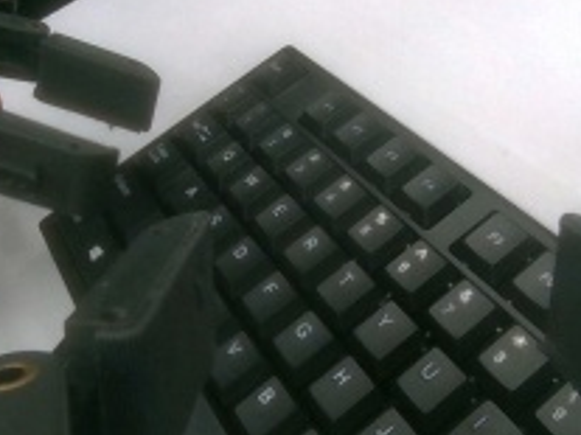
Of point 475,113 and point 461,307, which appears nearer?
point 461,307

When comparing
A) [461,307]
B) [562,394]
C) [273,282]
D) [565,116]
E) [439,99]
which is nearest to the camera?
[562,394]

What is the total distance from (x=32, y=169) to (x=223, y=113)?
8.8cm

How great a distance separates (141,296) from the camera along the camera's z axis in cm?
7.4

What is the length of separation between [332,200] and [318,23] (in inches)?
5.36

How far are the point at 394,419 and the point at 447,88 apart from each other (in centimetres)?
14.6

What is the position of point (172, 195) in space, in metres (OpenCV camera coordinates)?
(-0.043, -0.008, 0.227)

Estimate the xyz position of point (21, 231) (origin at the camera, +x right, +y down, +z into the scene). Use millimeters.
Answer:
(-116, 6, 270)

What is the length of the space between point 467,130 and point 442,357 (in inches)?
4.14

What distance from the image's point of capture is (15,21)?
21.5 centimetres

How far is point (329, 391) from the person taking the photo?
0.160 meters

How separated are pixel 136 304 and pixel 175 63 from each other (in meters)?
0.263

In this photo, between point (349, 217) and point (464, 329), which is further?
point (349, 217)

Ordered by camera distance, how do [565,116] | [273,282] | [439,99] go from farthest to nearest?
[439,99], [565,116], [273,282]

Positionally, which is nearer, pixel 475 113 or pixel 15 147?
pixel 15 147

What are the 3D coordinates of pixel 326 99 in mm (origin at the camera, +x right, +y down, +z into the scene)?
(14, -44, 229)

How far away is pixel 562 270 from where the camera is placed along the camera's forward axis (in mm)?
93

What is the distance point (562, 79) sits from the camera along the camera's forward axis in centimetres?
22.9

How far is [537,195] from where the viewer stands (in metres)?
0.202

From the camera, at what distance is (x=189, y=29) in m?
0.332

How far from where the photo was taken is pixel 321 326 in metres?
0.173

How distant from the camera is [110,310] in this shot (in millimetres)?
72

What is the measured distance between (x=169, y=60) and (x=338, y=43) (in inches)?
3.58
